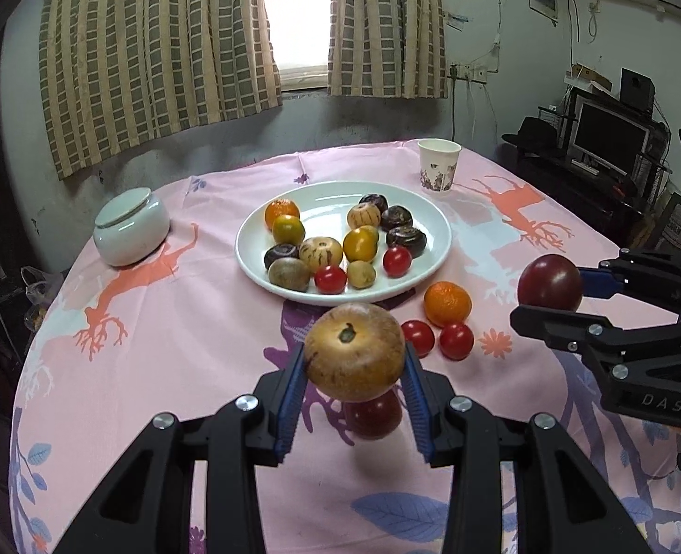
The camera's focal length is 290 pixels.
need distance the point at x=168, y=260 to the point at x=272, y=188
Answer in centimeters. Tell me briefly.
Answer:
Just about 21.7cm.
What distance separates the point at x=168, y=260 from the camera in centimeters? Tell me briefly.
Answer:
Estimated at 34.6cm.
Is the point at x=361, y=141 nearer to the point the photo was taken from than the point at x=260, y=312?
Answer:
No
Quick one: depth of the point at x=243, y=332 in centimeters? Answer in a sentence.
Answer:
It's 25.7cm away.
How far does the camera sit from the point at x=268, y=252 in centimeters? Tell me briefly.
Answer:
Roughly 30.1cm from the viewpoint.
